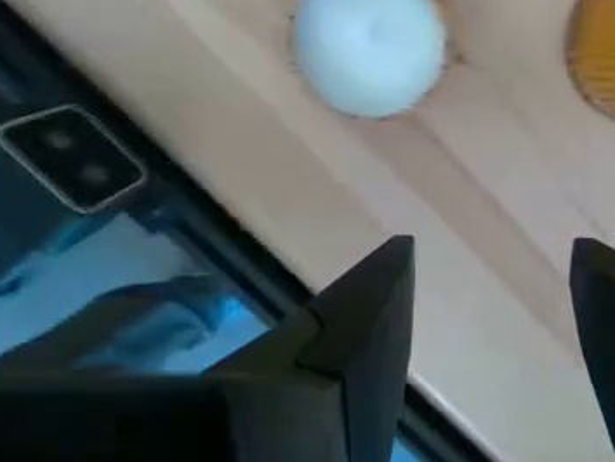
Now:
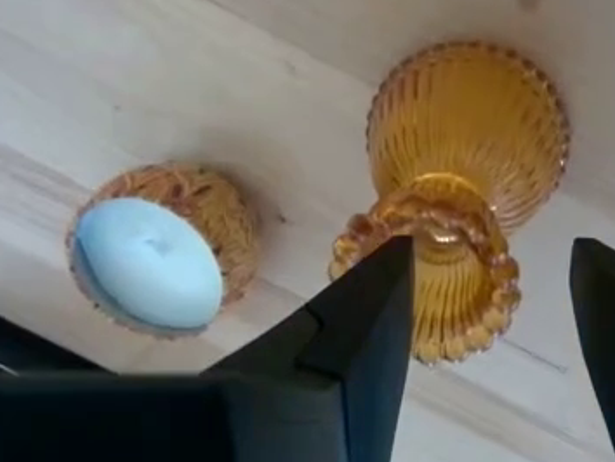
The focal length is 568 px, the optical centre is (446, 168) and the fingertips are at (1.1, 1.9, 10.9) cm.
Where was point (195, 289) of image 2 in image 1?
[389, 83]
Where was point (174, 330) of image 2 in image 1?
[353, 117]
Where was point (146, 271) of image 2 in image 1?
[347, 57]
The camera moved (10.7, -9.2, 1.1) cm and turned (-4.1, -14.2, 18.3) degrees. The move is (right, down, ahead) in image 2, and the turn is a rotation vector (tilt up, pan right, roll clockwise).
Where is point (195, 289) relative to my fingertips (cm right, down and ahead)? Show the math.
In image 1: (389, 83)
Lens distortion: small
Without the rotation = (389, 83) rotated by (4.1, 14.2, -18.3) degrees = (498, 41)
Shift in x = 498 - 195 = 303 px
Pixels from centre = 498 - 446 = 52 px
Depth = (focal length * move right - pixels from centre * move ahead) / shift = (568 * 10.7 - 52 * 1.1) / 303 = (6077.6 - 57.2) / 303 = 6020.4 / 303 = 19.9 cm
Right of the camera = (x - centre x) * depth / focal length = (195 - 446) * 19.9 / 568 = -8.8 cm
Down from the camera = (y - centre y) * depth / focal length = (289 - 168) * 19.9 / 568 = 4.2 cm
Offset = (right, down, depth) - fingertips = (-8.8, 4.2, 19.9) - (1.1, 1.9, 10.9) = (-9.9, 2.3, 9.0) cm
Between the fingers? no
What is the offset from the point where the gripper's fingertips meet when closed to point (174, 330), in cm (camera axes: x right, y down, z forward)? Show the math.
In image 1: (353, 117)
Lens distortion: small
Without the rotation = (353, 117) rotated by (4.1, 14.2, -18.3) degrees = (474, 87)
Shift in x = 474 - 174 = 300 px
Pixels from centre = 474 - 446 = 28 px
Depth = (focal length * move right - pixels from centre * move ahead) / shift = (568 * 10.7 - 28 * 1.1) / 300 = (6077.6 - 30.8) / 300 = 6046.8 / 300 = 20.2 cm
Right of the camera = (x - centre x) * depth / focal length = (174 - 446) * 20.2 / 568 = -9.7 cm
Down from the camera = (y - centre y) * depth / focal length = (330 - 168) * 20.2 / 568 = 5.8 cm
Offset = (right, down, depth) - fingertips = (-9.7, 5.8, 20.2) - (1.1, 1.9, 10.9) = (-10.8, 3.9, 9.3) cm
Between the fingers? no
